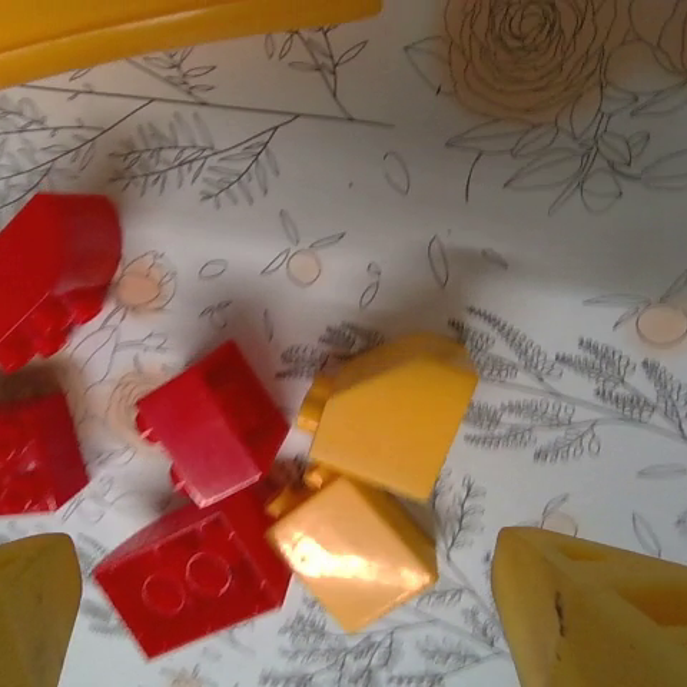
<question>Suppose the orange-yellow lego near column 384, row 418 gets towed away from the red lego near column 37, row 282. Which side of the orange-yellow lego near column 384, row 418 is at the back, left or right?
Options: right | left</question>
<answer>left</answer>
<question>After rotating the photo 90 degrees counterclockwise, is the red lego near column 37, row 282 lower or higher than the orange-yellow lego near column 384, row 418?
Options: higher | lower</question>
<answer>lower</answer>
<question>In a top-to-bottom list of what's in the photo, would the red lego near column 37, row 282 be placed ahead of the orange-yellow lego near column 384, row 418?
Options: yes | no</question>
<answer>yes</answer>
